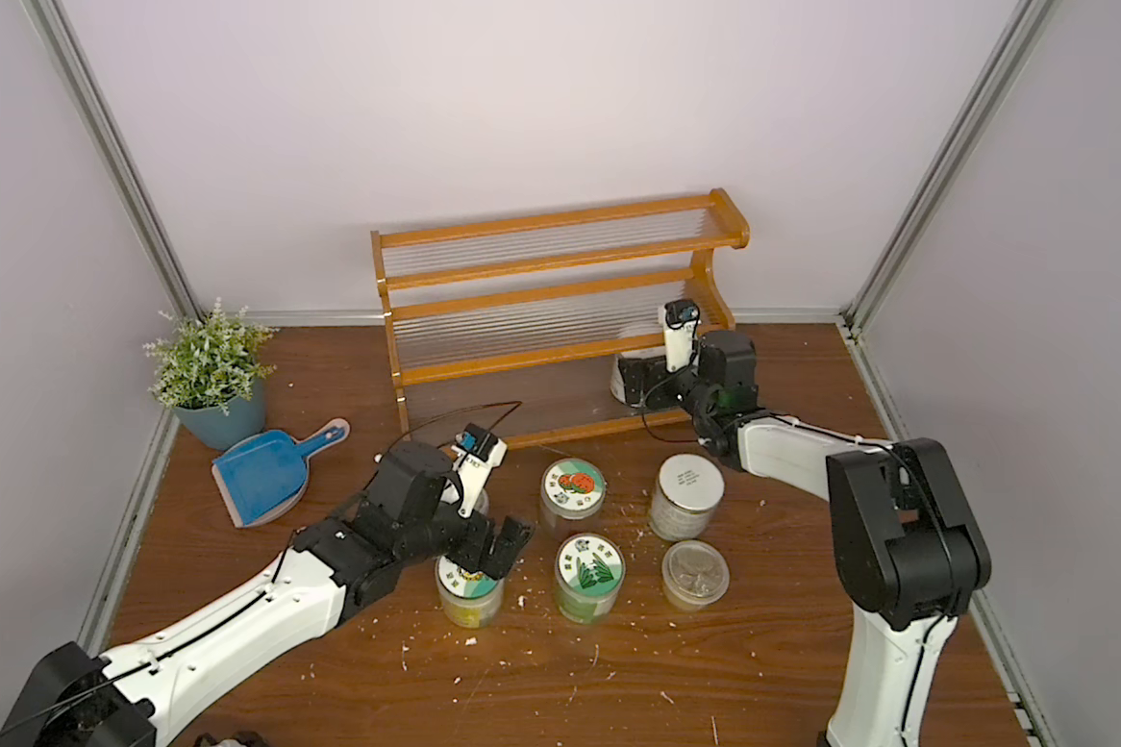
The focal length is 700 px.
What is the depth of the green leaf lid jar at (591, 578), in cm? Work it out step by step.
Opposite edges: (591, 533), (591, 624)
True span: about 11.2 cm
Span in pixels = 624 - 533 = 91 px
Depth = focal length * true span / span in pixels = 700 * 11.2 / 91 = 86.2 cm
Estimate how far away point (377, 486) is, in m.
0.639
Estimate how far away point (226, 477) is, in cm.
103.6
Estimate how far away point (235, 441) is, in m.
1.053
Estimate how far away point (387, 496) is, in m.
0.633
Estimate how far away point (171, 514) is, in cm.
100.1
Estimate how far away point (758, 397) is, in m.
0.816
